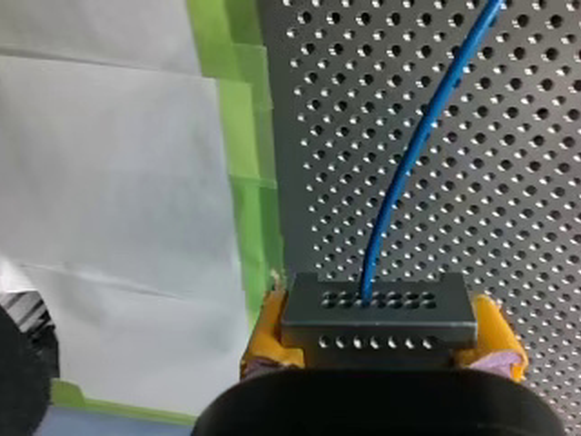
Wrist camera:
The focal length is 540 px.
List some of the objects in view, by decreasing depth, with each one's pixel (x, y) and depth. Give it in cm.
green tape: [64, 393]; 70.1 cm
green tape: [227, 33]; 38.2 cm

